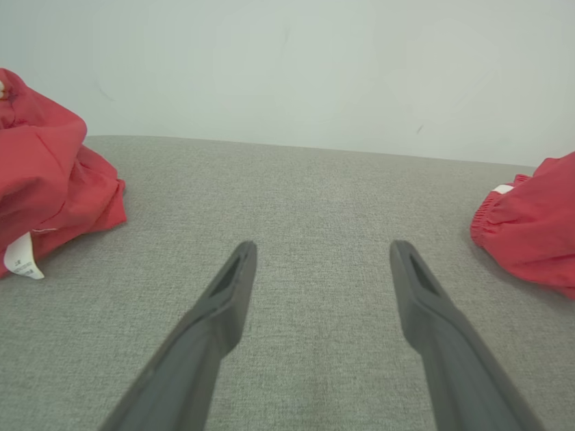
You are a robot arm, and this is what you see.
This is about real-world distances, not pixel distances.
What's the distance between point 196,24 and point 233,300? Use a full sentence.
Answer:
The distance from point 196,24 to point 233,300 is 0.623 m.
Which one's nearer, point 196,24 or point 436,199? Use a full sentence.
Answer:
In the comparison between point 196,24 and point 436,199, the closer to the camera is point 436,199.
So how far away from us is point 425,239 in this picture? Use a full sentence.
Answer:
The depth of point 425,239 is 0.280 m.
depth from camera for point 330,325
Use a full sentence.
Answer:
The depth of point 330,325 is 0.209 m.
